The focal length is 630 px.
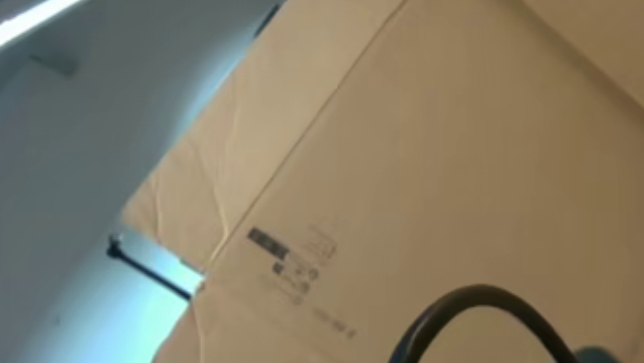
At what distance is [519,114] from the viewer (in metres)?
1.01

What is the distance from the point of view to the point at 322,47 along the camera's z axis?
1.00 m

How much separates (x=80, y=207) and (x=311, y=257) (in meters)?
3.23

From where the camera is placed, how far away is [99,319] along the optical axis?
3841 millimetres

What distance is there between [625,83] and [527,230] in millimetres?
279

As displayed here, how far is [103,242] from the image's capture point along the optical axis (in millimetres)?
3875

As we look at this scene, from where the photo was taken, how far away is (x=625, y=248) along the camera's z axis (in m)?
1.02

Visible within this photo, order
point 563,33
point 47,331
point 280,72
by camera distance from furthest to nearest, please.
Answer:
1. point 47,331
2. point 280,72
3. point 563,33

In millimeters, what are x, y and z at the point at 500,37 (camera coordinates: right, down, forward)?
(299, -240, 1018)

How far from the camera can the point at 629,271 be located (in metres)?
1.02

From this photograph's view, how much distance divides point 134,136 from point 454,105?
10.500ft

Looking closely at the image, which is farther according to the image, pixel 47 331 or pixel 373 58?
pixel 47 331

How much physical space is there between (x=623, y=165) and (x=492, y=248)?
277mm

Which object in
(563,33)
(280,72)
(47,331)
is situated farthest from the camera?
(47,331)

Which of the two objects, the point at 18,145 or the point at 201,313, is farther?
the point at 18,145

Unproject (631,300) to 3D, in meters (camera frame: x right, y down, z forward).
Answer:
(0.532, 0.204, 1.019)

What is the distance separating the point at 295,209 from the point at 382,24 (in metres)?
0.33

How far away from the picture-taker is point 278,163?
99.0 centimetres

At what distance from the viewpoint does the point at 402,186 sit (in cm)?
99.6

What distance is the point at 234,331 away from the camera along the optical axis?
3.174 ft

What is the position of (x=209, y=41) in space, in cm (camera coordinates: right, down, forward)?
(-67.8, -85.8, 394.6)

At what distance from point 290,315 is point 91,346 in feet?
10.58

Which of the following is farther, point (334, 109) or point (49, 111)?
point (49, 111)
